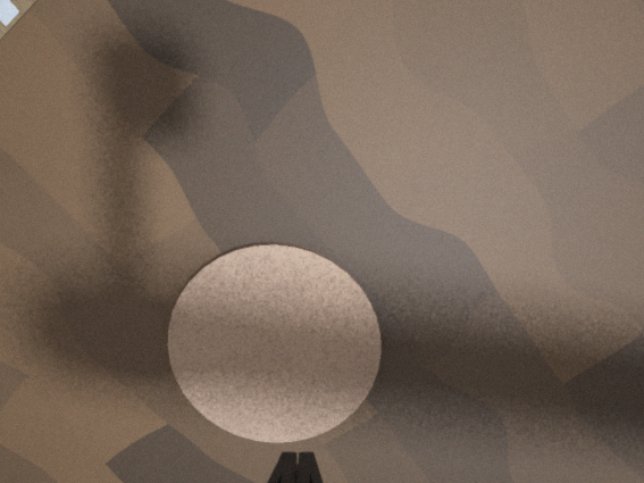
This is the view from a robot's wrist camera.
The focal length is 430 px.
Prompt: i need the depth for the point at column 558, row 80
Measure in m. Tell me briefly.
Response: Estimated at 0.174 m.

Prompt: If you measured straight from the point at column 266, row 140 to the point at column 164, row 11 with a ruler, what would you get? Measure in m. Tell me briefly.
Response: ~0.063 m

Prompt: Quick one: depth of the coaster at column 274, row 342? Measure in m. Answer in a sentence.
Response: It's 0.194 m away.

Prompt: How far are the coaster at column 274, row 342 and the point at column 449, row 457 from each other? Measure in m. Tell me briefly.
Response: Estimated: 0.106 m.

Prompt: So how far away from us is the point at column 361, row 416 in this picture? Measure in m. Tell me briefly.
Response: Depth: 0.206 m.

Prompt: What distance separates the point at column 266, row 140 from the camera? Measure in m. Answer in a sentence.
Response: The camera is 0.179 m from the point at column 266, row 140.

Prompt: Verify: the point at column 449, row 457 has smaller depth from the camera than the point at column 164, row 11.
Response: no

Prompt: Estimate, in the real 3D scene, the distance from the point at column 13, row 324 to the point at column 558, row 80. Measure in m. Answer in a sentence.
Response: That's roughly 0.262 m.

